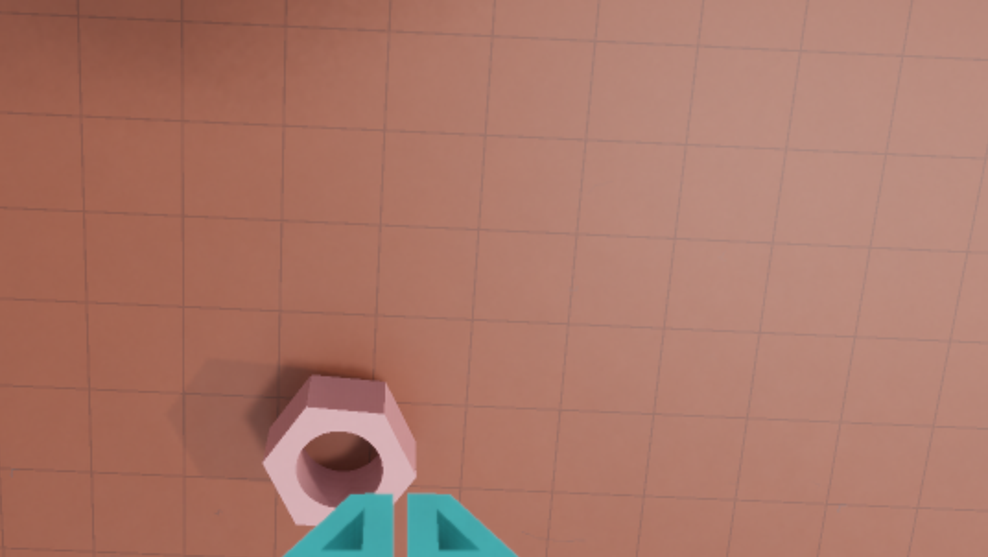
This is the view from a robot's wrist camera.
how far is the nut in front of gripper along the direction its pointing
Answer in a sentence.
The forward distance from the fingertips along the approach axis to the nut is 96 mm.
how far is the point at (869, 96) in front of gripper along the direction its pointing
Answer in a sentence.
The forward distance from the fingertips along the approach axis to the point at (869, 96) is 110 mm.
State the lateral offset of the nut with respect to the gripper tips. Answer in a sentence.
The left/right displacement of the nut relative to the tool tip is 12 mm left.
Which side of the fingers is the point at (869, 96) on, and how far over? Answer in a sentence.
Taken left-right from the claw, the point at (869, 96) is located 87 mm right.
